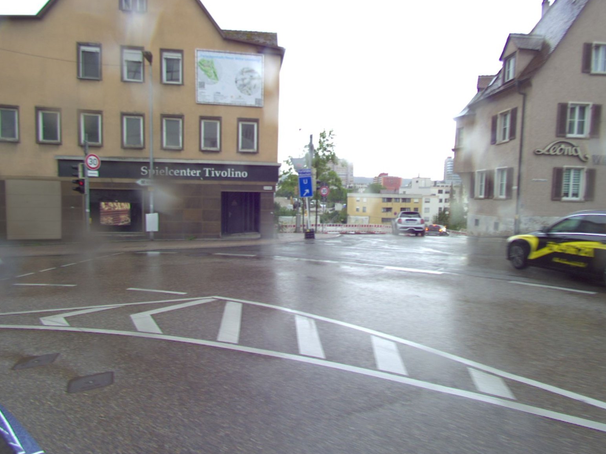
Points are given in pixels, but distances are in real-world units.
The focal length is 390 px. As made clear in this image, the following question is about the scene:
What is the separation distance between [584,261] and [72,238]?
19.6 m

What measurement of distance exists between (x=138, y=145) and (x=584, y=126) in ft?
73.3

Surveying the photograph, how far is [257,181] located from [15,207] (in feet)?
35.9

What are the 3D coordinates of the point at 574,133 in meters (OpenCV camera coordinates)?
(14.15, -4.76, 19.99)

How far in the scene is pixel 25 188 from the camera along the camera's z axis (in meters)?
18.2

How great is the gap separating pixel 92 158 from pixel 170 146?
604cm

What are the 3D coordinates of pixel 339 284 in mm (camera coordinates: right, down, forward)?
(765, 1166, 8119)

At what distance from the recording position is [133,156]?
18.5 meters

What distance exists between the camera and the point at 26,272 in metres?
10.9

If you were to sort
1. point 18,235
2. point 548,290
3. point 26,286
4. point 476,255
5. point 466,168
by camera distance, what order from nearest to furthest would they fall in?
point 548,290 → point 26,286 → point 476,255 → point 18,235 → point 466,168

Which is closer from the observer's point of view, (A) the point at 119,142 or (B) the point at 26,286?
(B) the point at 26,286

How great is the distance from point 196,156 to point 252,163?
8.69 ft

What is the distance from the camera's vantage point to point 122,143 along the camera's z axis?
60.2ft

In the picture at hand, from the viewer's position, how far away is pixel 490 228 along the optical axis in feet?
76.8

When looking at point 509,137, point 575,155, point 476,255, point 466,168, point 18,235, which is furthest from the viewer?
point 466,168

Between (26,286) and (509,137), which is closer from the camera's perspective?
(26,286)

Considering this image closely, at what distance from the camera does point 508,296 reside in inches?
258

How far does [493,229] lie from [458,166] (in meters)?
5.62

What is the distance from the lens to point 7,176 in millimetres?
17891

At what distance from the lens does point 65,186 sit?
18280mm

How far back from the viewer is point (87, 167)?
49.8ft

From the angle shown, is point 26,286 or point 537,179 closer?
point 26,286

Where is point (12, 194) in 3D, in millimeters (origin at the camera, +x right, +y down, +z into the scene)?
(-13172, -1431, 18171)
